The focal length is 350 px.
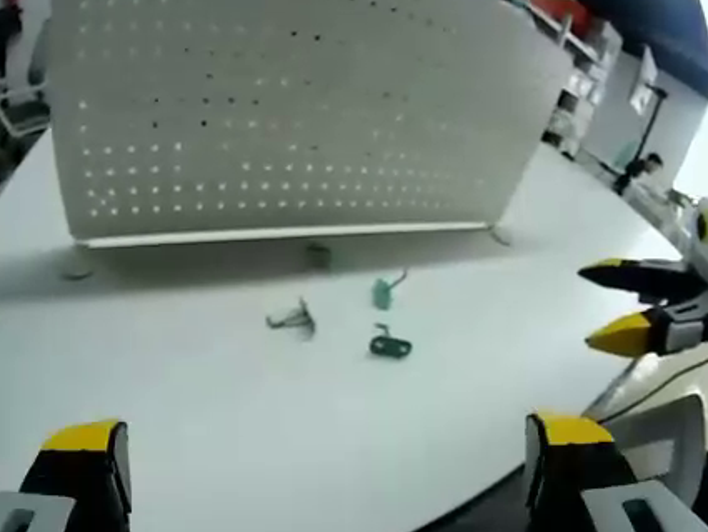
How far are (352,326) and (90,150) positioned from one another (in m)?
0.339

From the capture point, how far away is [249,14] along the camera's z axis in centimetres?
25.9

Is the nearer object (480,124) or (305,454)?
(305,454)

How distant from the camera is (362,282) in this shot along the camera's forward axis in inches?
17.33

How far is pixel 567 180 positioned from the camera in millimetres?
1277

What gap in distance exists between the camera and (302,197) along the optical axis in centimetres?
43.8

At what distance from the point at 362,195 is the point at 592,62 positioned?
14.805ft

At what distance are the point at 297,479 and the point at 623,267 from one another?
0.344 metres

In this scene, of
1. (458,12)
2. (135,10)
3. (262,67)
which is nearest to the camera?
(135,10)

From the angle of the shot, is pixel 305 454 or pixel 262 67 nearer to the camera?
pixel 305 454

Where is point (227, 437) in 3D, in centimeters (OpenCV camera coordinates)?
(-9.9, 13.9, 24.9)

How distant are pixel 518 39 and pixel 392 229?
1.174 ft

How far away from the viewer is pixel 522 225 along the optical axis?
72.9 centimetres

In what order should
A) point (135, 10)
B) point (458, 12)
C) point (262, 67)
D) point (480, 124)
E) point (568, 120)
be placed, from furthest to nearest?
1. point (568, 120)
2. point (480, 124)
3. point (458, 12)
4. point (262, 67)
5. point (135, 10)

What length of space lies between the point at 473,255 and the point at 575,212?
66.9cm

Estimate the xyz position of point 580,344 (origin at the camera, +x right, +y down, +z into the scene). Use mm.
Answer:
(358, 123, 465)

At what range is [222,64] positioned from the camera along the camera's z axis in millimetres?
284

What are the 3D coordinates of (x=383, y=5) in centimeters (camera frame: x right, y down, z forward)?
(3.8, -27.5, 30.3)

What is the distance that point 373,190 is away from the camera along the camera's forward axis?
48.1cm

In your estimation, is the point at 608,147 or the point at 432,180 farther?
the point at 608,147

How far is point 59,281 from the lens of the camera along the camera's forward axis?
11.59 inches

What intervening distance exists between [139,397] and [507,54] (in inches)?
23.46

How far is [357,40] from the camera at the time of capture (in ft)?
1.057
